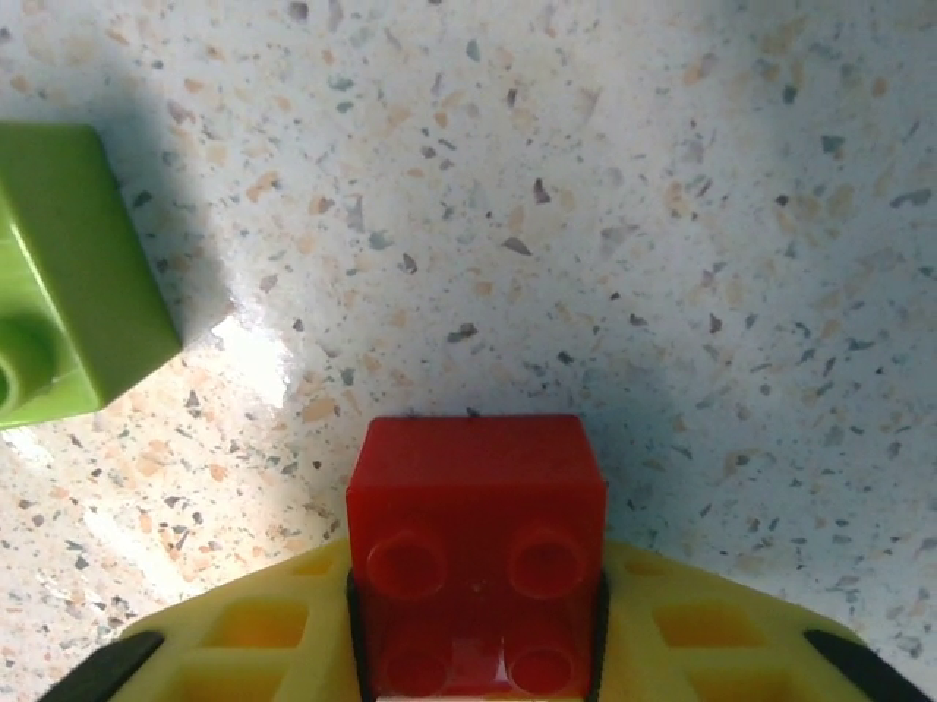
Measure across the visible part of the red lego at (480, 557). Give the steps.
Real size ≈ 3.1 cm
Opposite edges: (353, 557), (600, 557)
Apparent size = 600 - 353 = 247 px
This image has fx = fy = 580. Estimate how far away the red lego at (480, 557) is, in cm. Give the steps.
Distance = focal length × real size / apparent size = 580 × 3.1 / 247 = 7.3 cm
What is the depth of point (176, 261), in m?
0.077
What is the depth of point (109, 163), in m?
0.073
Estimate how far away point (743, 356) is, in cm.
8.2
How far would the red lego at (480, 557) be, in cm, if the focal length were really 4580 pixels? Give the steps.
Distance = focal length × real size / apparent size = 4580 × 3.1 / 247 = 57.5 cm
